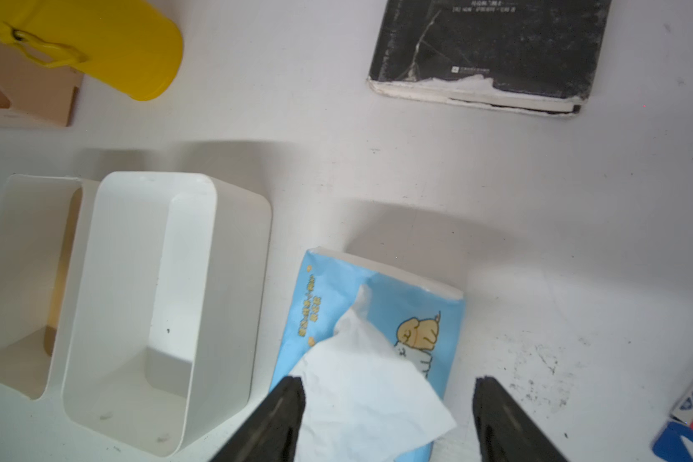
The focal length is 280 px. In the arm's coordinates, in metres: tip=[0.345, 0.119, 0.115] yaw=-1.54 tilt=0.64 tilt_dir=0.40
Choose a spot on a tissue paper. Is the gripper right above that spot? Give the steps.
Tissue paper: pixel (376, 412)
Spot straight below the gripper: (407, 356)
Offset right in the picture ≈ -0.018 m
Offset up in the picture ≈ -0.029 m
Picture right, in the arm's axes = (cos(yaw), sin(yaw)) = (cos(-1.54), sin(-1.54)) = (0.031, -1.000)
Picture up, in the arm's axes = (-sin(yaw), cos(yaw)) = (1.000, 0.031)
Move = offset right · picture right + offset up · picture up = -0.018 · (0.031, -1.000) + (-0.029) · (1.000, 0.031) = (-0.030, 0.017) m
Target = tip + move = (0.345, 0.119) + (-0.030, 0.017) = (0.315, 0.136) m
Distance to move = √((-0.030)² + 0.017²) = 0.034 m
Lined up (within 0.02 m)? 0.034 ≥ 0.02, so no
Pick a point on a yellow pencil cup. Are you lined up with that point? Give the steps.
Yellow pencil cup: pixel (92, 27)
Spot straight below the gripper: (407, 356)
Offset right in the picture ≈ -0.270 m
Offset up in the picture ≈ 0.224 m
Picture right, in the arm's axes = (cos(yaw), sin(yaw)) = (cos(-1.54), sin(-1.54)) = (0.031, -1.000)
Picture up, in the arm's axes = (-sin(yaw), cos(yaw)) = (1.000, 0.031)
Move = offset right · picture right + offset up · picture up = -0.270 · (0.031, -1.000) + 0.224 · (1.000, 0.031) = (0.216, 0.277) m
Target = tip + move = (0.345, 0.119) + (0.216, 0.277) = (0.561, 0.396) m
Distance to move = √(0.216² + 0.277²) = 0.351 m
Lined up (within 0.02 m)? 0.351 ≥ 0.02, so no
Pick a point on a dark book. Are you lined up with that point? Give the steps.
Dark book: pixel (481, 44)
Spot straight below the gripper: (407, 356)
Offset right in the picture ≈ 0.043 m
Offset up in the picture ≈ 0.184 m
Picture right, in the arm's axes = (cos(yaw), sin(yaw)) = (cos(-1.54), sin(-1.54)) = (0.031, -1.000)
Picture up, in the arm's axes = (-sin(yaw), cos(yaw)) = (1.000, 0.031)
Move = offset right · picture right + offset up · picture up = 0.043 · (0.031, -1.000) + 0.184 · (1.000, 0.031) = (0.185, -0.037) m
Target = tip + move = (0.345, 0.119) + (0.185, -0.037) = (0.530, 0.082) m
Distance to move = √(0.185² + (-0.037)²) = 0.189 m
Lined up (within 0.02 m)? 0.189 ≥ 0.02, so no
